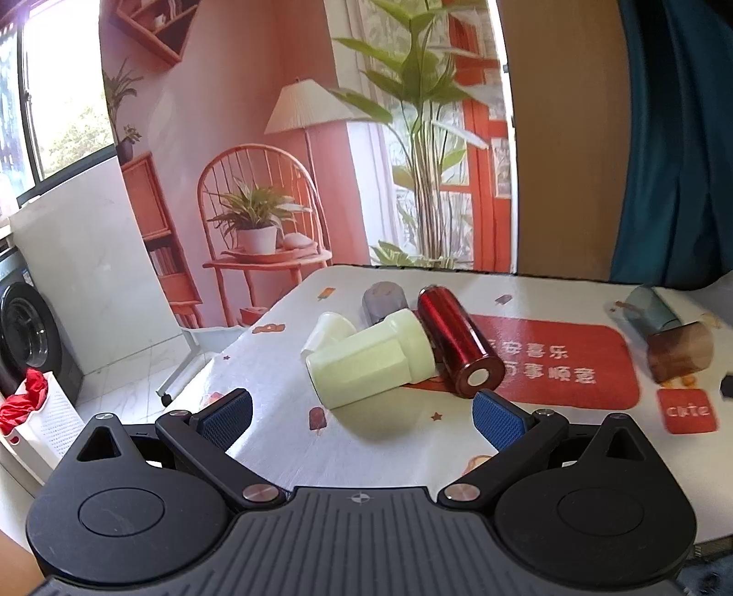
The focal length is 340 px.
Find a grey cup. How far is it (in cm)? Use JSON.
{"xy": [385, 298], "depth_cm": 52.2}
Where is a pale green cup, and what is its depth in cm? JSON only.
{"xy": [371, 365], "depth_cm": 38.3}
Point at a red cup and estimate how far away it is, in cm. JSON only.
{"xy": [458, 346], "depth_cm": 40.0}
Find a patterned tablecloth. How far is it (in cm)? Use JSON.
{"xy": [390, 440], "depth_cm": 35.7}
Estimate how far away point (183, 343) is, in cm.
157.3
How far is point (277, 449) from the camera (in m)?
0.365
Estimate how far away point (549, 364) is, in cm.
41.1
